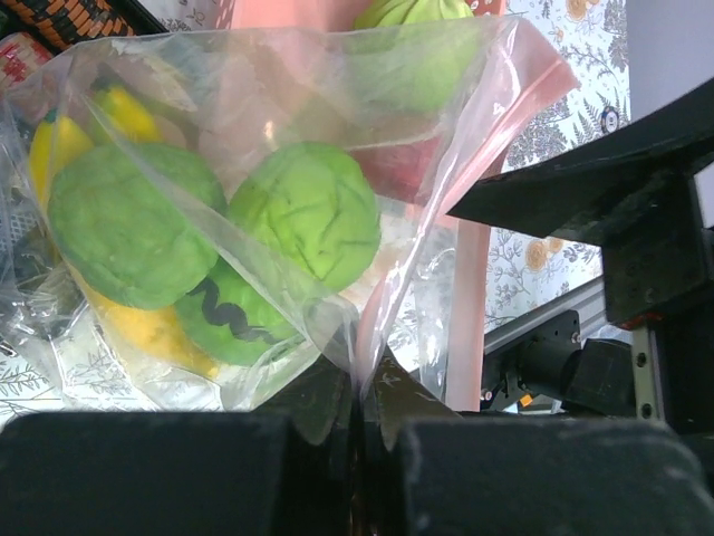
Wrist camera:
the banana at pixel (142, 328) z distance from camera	21.4 cm
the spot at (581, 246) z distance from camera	61.9 cm
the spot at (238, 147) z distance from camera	20.1 cm
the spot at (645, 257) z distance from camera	18.3 cm
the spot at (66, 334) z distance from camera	30.3 cm
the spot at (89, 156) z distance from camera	20.0 cm
